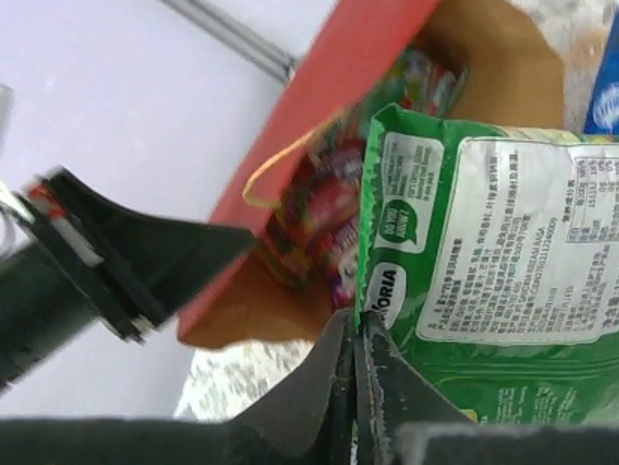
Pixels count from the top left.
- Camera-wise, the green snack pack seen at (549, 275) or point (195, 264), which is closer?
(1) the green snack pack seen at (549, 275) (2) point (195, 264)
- 1
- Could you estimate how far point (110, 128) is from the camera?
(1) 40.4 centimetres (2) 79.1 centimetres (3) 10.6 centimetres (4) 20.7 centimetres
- 2
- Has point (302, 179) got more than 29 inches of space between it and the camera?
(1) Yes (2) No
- 2
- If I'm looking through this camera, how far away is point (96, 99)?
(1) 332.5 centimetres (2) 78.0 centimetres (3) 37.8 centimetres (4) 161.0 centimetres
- 2
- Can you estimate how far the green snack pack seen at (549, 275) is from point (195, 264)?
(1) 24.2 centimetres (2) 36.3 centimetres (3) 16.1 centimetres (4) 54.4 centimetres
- 1
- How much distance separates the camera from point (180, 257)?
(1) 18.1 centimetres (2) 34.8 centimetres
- 2
